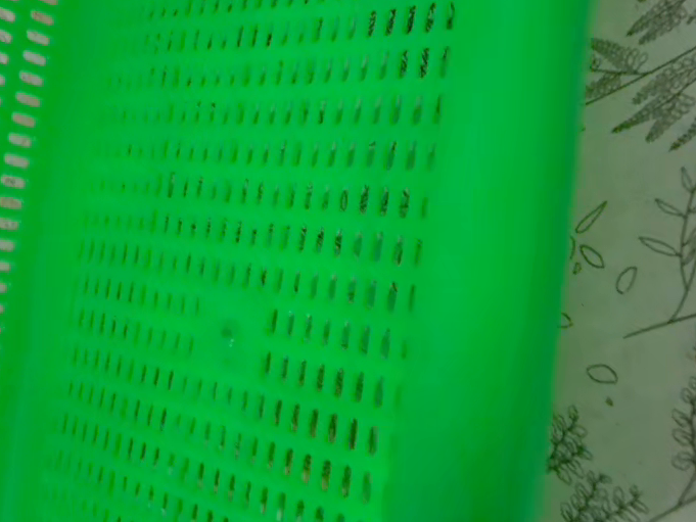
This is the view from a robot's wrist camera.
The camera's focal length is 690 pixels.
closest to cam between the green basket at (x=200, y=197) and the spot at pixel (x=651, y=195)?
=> The spot at pixel (x=651, y=195) is closest.
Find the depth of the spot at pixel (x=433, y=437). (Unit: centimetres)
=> Roughly 7.7 centimetres.
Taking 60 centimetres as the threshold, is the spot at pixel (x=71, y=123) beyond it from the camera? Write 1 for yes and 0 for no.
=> 0
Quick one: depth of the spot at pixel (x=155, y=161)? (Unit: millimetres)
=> Somewhere near 241 millimetres.
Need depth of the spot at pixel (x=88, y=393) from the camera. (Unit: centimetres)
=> It's 24.3 centimetres away.
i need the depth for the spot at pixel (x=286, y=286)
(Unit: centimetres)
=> 19.6 centimetres from the camera.
